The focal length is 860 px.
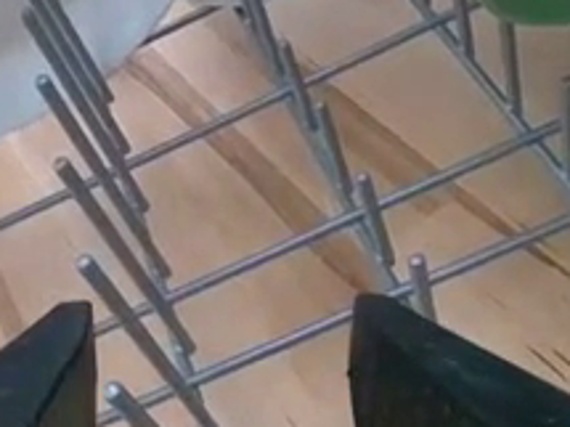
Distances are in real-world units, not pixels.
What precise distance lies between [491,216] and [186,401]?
12.6cm

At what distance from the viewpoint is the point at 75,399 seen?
0.091 m

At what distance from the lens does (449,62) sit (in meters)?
0.366

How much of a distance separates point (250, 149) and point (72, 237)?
0.086m

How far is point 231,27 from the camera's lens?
0.421 metres

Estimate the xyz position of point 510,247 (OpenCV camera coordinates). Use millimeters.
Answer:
(62, 10, 259)

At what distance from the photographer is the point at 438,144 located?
1.132ft

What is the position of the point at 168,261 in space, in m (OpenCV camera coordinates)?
(-0.048, 0.019, 0.345)

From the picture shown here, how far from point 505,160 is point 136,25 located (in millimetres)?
147

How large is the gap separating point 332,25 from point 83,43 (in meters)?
0.118

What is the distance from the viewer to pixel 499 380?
0.087 metres

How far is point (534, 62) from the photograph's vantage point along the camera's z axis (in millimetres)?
357

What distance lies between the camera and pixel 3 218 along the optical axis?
382 millimetres

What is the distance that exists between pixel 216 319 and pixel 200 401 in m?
0.038

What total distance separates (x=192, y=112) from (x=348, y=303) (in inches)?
5.09

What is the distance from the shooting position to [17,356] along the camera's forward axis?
86 mm

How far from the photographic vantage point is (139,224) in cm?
33.6

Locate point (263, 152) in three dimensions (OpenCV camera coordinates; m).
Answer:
(-0.011, -0.026, 0.369)
